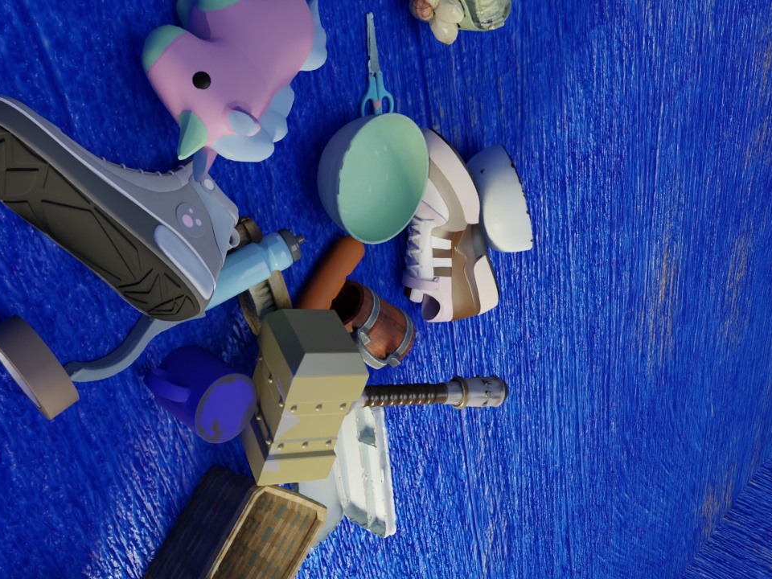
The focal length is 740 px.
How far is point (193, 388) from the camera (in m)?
0.745
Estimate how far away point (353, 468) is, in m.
0.913
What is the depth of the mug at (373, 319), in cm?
93.8
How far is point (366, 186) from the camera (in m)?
0.825
